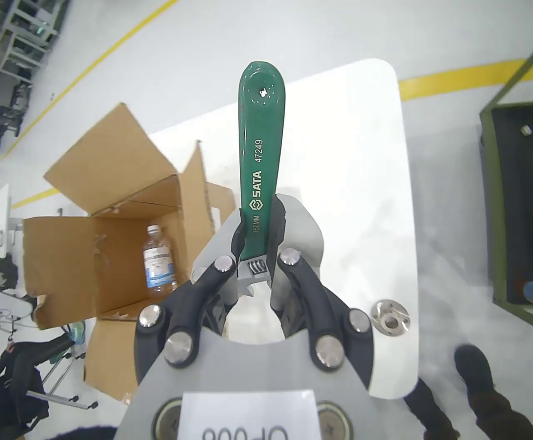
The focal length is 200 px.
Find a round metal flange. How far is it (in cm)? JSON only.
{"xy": [391, 320], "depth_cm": 29.8}
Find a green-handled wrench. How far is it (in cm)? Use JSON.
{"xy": [261, 87], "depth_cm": 9.4}
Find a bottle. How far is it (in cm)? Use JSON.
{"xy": [161, 283], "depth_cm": 47.2}
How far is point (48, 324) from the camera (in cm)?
35.4
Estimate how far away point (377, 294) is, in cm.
32.2
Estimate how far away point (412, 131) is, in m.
0.813
